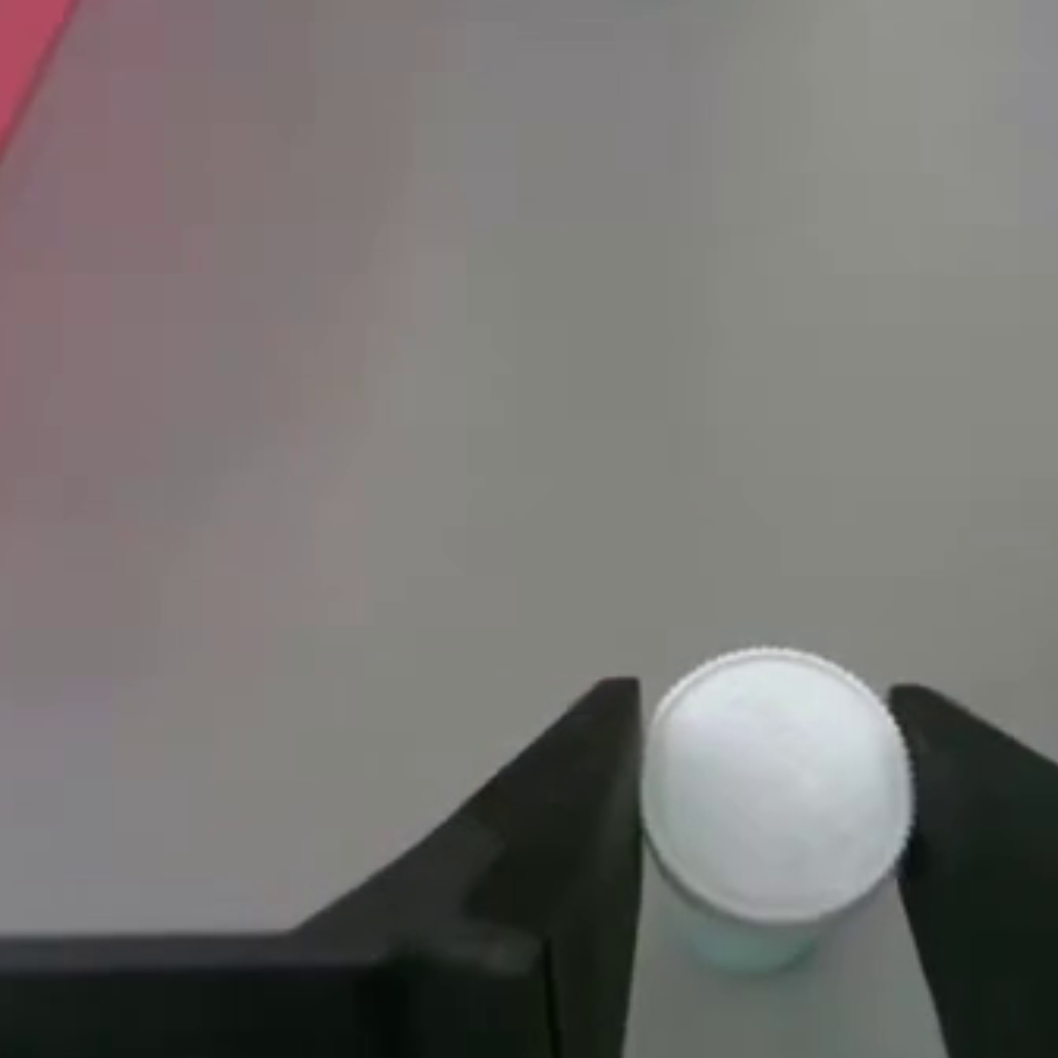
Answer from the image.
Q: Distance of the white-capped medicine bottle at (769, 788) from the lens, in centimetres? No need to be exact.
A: 9 centimetres
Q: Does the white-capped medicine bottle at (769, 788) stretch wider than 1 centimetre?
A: yes
